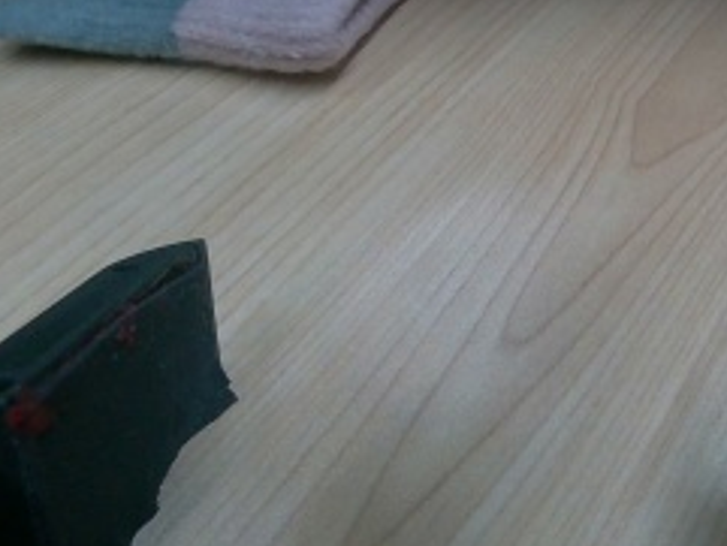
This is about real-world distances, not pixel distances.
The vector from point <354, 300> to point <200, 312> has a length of 54 mm.
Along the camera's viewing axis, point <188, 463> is 125 mm out.
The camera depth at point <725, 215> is 137 mm.
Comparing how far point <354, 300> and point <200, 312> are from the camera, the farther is point <354, 300>.
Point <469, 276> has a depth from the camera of 139 mm.
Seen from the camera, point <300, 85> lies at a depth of 189 mm.
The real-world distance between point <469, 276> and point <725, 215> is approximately 60 mm.
